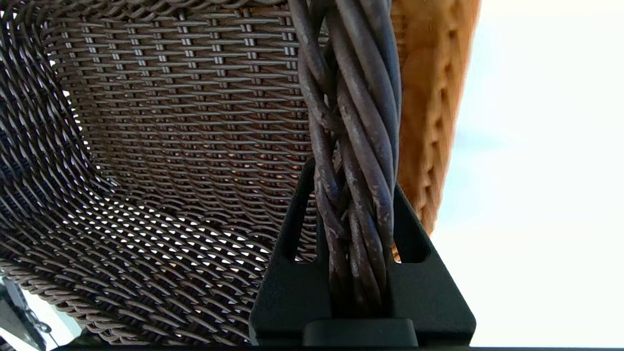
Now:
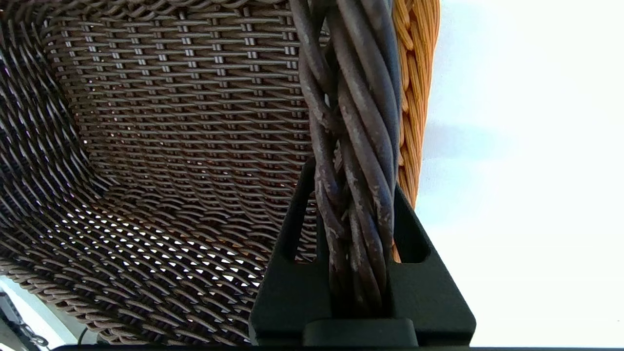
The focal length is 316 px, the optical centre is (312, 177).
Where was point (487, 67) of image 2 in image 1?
[505, 65]
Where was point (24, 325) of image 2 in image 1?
[29, 311]
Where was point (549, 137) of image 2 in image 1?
[562, 135]
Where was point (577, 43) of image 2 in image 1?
[594, 44]
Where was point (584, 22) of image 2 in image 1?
[601, 24]
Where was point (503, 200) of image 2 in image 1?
[516, 195]
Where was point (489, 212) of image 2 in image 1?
[501, 207]
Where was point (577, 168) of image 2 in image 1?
[589, 166]
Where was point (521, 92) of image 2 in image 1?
[537, 91]
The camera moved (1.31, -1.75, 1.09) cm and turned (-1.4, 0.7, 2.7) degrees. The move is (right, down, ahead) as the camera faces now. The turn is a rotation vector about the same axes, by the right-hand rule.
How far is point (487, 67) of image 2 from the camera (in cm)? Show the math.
In image 1: (505, 65)
Lens distortion: small
With the camera's turn undone = (505, 65) rotated by (1.4, -0.7, -2.7) degrees = (496, 48)
Parallax in y = 48 - 67 = -19 px
Pixels from centre = 48 - 177 = -129 px
Depth = (focal length * move down - pixels from centre * move ahead) / parallax = (316 * (-1.75) - (-129) * 1.09) / (-19) = (-553 - (-140.61)) / (-19) = -412.39 / (-19) = 21.7 cm
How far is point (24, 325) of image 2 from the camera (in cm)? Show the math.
In image 1: (29, 311)
Lens distortion: small
With the camera's turn undone = (29, 311) rotated by (1.4, -0.7, -2.7) degrees = (31, 317)
Parallax in y = 317 - 325 = -8 px, too small to triangulate
Depth ~ 92.2 cm
